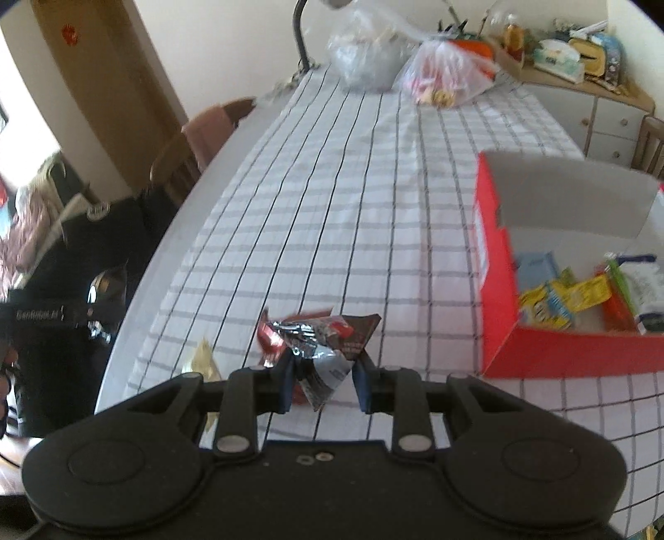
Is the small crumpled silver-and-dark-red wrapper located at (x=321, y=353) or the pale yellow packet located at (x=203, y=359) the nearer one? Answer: That would be the small crumpled silver-and-dark-red wrapper.
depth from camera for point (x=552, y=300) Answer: Around 250 mm.
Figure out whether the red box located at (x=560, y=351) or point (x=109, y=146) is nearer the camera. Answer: The red box located at (x=560, y=351) is the nearer one.
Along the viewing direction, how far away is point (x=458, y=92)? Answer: That's 529 mm.
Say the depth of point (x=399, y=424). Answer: 65 mm, roughly.
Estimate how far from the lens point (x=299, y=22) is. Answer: About 706 mm from the camera.
